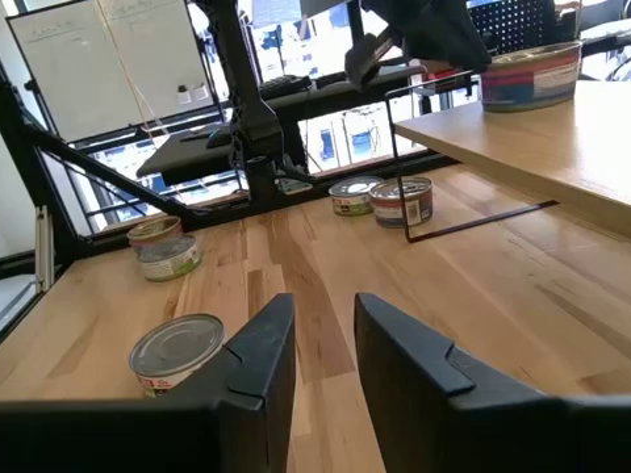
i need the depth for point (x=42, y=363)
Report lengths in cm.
44.3
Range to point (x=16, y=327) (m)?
0.536
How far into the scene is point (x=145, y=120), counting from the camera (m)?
2.603
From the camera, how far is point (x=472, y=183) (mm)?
671
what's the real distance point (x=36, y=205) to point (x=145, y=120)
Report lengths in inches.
83.3
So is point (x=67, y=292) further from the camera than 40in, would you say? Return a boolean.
false
